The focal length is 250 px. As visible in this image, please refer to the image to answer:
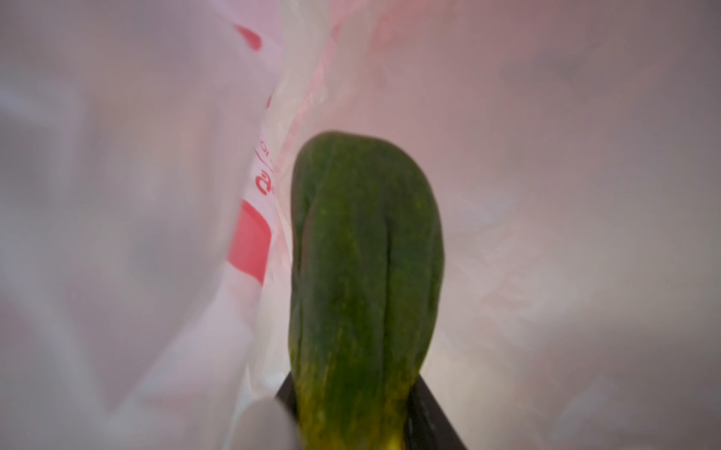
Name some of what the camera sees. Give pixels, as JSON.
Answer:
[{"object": "green-orange mango", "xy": [366, 273]}]

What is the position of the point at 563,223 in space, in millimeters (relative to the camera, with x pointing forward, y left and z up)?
(147, -122, 8)

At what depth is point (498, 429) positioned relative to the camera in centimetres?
18.7

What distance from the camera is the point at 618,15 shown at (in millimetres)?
123

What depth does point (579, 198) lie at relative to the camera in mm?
141

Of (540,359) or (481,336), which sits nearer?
(540,359)

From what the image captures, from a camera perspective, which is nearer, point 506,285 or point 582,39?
point 582,39

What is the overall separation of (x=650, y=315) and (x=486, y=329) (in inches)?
3.26

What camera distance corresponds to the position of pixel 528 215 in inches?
6.26

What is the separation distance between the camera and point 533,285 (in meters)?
0.161

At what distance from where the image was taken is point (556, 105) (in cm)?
14.3

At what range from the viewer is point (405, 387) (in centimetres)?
7.1

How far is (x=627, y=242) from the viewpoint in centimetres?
12.9

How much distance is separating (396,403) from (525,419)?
6.53 inches

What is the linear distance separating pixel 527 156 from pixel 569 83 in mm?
38

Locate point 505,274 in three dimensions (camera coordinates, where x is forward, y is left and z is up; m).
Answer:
(0.173, -0.104, -0.024)

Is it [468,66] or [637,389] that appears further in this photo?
[468,66]

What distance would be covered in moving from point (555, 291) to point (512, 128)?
0.321ft
